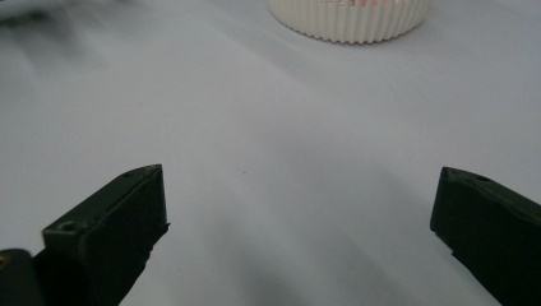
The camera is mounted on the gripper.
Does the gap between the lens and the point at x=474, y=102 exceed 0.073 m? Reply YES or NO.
YES
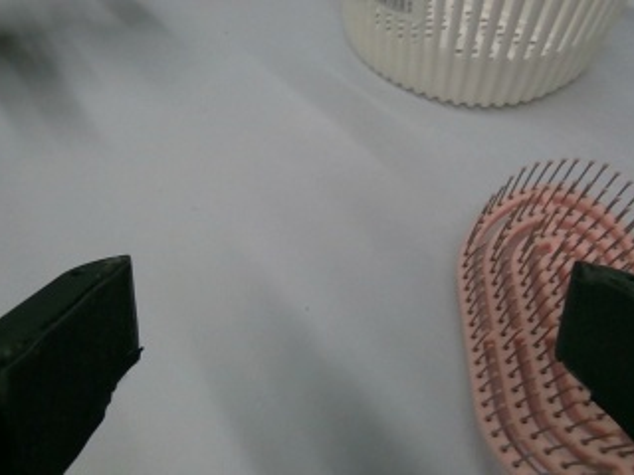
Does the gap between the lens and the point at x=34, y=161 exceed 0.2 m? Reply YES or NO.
YES
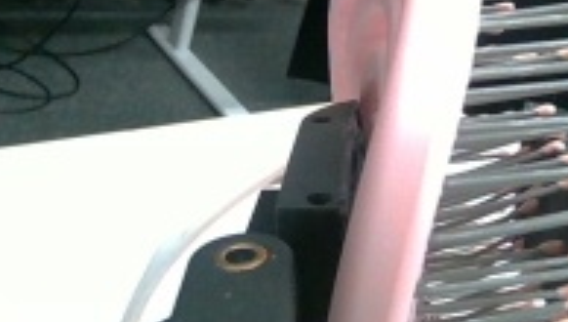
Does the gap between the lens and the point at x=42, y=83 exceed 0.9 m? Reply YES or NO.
YES
